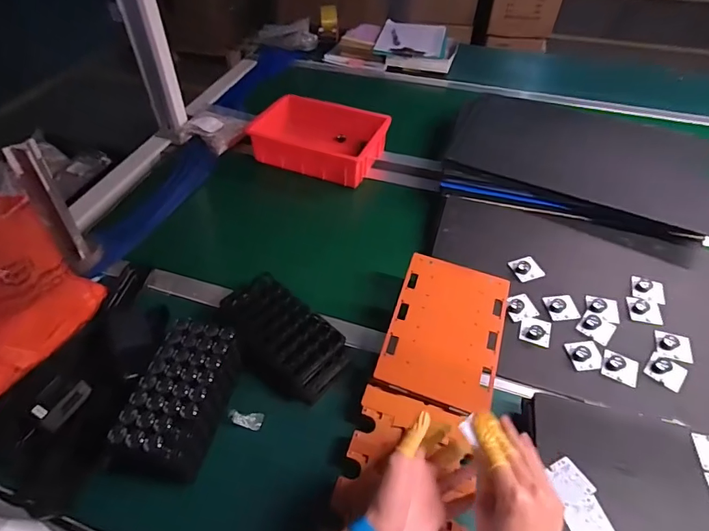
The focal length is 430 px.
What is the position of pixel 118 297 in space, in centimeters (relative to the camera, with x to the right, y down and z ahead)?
(-40.6, 5.5, 72.7)

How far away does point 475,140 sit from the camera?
1014mm

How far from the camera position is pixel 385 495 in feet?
1.393

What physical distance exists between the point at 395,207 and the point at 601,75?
1794 mm

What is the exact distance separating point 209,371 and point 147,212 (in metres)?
0.471

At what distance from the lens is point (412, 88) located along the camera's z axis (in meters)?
1.331

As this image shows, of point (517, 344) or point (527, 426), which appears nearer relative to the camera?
point (527, 426)

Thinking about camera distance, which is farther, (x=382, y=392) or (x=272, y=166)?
(x=272, y=166)

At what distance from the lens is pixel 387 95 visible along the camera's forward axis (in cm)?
133.2

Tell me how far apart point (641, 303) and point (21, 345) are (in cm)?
95.9

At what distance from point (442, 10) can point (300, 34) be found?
4.331ft

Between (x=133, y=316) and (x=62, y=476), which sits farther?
(x=133, y=316)

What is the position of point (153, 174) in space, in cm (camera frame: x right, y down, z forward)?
(-48.0, -21.7, 100.4)

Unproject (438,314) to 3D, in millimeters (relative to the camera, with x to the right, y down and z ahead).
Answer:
(127, 74, 672)

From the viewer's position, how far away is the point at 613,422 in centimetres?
58.7

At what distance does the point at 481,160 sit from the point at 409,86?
0.451 m

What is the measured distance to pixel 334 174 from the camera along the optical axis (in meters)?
0.949

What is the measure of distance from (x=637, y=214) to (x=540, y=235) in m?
0.197

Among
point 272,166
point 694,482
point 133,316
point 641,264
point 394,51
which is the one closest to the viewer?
point 694,482

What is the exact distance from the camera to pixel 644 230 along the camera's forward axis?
0.830 meters

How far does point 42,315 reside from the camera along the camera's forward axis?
0.624 metres

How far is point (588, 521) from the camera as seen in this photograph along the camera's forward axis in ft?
1.661

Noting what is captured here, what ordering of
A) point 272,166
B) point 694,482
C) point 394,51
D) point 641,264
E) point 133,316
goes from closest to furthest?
point 694,482 → point 133,316 → point 641,264 → point 272,166 → point 394,51
